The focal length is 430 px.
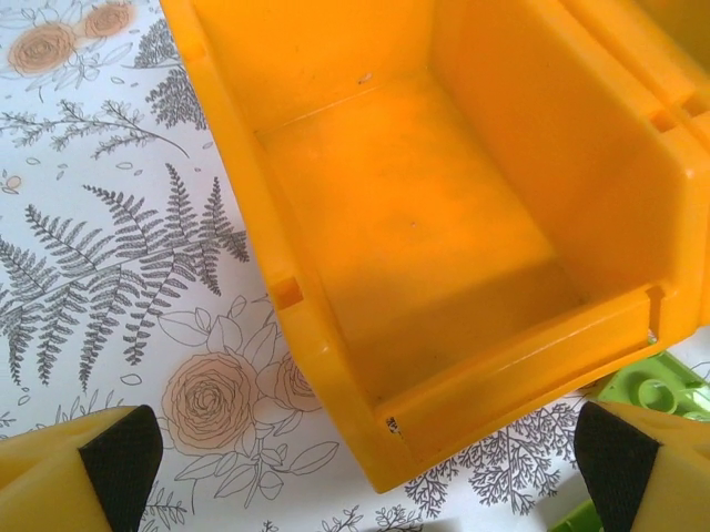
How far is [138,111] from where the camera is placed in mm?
234

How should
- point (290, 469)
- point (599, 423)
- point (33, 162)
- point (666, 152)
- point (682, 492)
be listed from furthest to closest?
point (33, 162) > point (290, 469) > point (666, 152) > point (599, 423) > point (682, 492)

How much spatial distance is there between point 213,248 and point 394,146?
99 millimetres

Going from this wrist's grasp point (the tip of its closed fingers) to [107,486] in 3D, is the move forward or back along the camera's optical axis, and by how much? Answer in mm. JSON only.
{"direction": "back", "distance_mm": 17}

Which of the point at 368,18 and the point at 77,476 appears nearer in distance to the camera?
the point at 77,476

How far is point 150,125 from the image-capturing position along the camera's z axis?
230mm

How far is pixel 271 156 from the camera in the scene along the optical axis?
21.4 cm

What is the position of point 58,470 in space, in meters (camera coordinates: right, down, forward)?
(-0.046, 0.031, 0.065)

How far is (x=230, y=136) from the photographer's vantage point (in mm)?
126

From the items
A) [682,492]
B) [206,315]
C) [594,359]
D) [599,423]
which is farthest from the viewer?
[206,315]

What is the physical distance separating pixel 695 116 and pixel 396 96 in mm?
136

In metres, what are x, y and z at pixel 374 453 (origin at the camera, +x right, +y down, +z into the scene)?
(0.005, 0.054, 0.125)

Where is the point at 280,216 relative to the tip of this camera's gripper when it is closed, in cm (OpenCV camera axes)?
(-2.3, -4.8, 2.4)

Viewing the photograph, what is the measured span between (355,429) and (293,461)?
0.061 m

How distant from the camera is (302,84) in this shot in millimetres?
209

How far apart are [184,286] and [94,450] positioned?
128 mm

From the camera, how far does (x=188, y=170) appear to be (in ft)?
0.714

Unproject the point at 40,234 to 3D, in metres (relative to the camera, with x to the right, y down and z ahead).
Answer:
(-0.157, -0.016, 0.210)

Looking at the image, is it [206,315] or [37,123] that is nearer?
[206,315]

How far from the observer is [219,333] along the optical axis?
0.186 m

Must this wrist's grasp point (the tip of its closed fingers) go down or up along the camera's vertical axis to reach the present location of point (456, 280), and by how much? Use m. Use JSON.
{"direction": "up", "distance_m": 0.028}

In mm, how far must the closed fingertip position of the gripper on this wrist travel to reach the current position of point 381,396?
79

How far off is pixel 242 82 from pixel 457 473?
18.8cm

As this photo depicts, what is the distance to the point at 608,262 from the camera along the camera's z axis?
0.508 ft

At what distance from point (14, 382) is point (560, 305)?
9.25 inches

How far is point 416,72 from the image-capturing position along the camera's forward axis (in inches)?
8.93

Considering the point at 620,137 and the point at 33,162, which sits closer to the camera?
the point at 620,137
